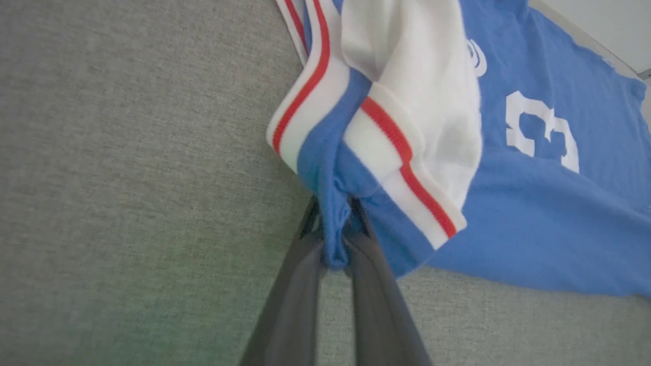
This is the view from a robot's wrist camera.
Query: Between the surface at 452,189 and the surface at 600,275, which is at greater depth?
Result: surface at 600,275
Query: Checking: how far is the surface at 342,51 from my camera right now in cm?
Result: 10.8
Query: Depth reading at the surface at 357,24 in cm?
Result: 10.6
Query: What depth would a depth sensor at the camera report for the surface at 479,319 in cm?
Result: 14.6
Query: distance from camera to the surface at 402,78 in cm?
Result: 8.6
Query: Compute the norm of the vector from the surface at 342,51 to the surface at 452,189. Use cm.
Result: 7.1
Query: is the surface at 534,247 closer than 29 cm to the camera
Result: yes
